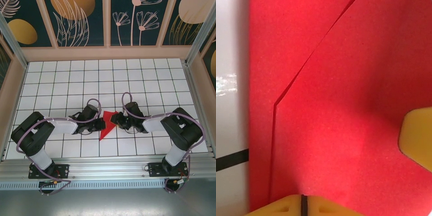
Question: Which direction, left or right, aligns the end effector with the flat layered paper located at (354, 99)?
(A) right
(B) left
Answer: A

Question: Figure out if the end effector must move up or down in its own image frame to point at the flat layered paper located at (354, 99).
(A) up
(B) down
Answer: A

